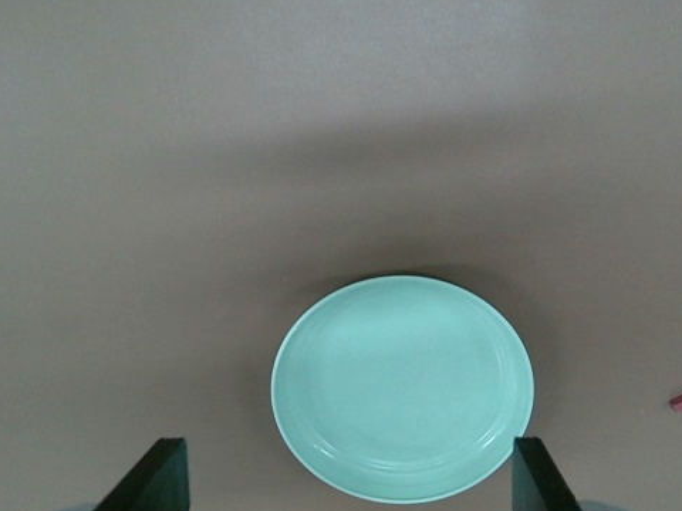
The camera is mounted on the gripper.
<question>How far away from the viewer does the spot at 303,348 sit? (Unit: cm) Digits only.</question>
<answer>42.3</answer>
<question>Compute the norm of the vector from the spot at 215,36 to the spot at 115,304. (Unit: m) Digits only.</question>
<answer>0.215</answer>
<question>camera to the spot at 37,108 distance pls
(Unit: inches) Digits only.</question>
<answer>15.5</answer>
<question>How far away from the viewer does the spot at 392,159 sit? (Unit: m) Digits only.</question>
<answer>0.384</answer>
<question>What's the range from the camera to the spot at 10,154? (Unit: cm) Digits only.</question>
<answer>40.6</answer>
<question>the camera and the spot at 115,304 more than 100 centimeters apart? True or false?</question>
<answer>false</answer>
